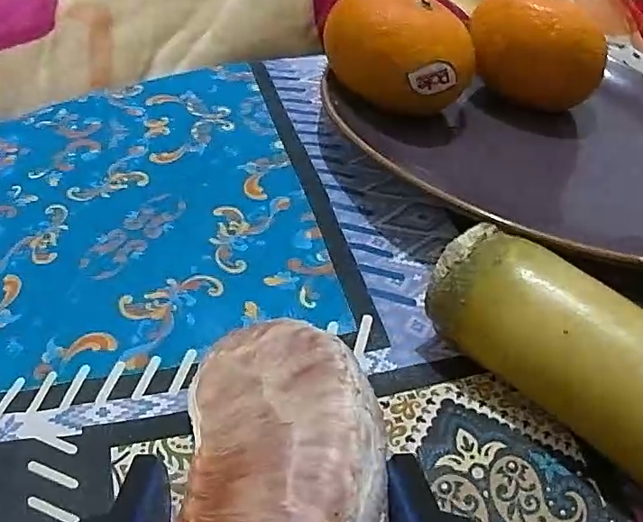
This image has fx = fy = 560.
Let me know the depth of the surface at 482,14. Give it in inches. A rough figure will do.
9
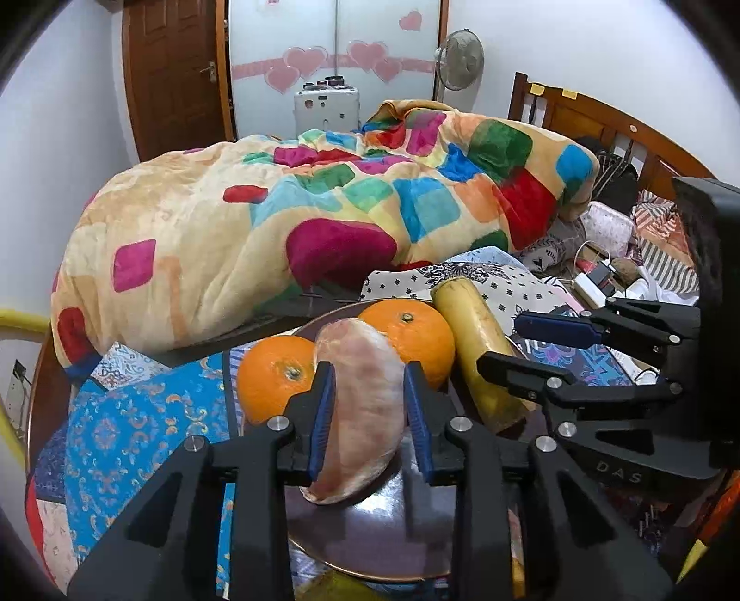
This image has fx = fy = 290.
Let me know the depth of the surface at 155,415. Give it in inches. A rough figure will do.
6
